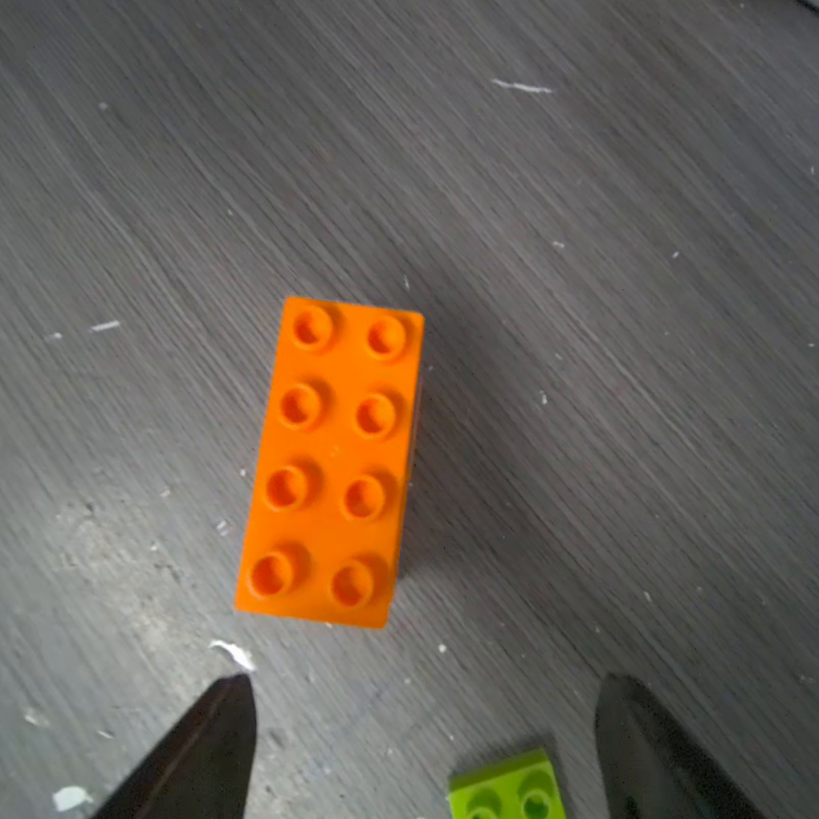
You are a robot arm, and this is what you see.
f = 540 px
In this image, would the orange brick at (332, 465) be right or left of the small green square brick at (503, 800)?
left
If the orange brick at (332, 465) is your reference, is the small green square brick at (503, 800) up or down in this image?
down
